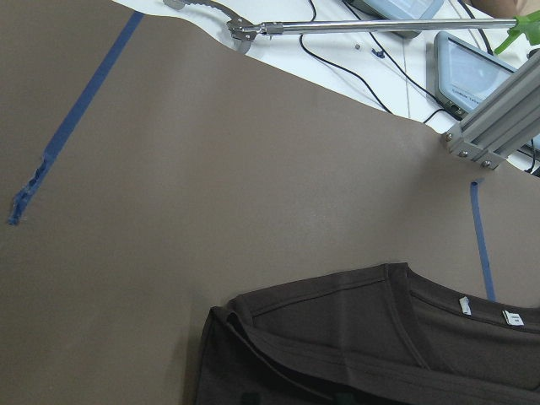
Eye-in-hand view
Estimate the distance from the camera to the spot at pixel <175, 56>. 387 millimetres.
Compute the depth of the spot at pixel <297, 298> in camera coordinates. 299 millimetres.
What's the depth to the spot at pixel <298, 45>? 650 millimetres.
What depth does the camera see the spot at pixel <174, 121> at? 346 millimetres.
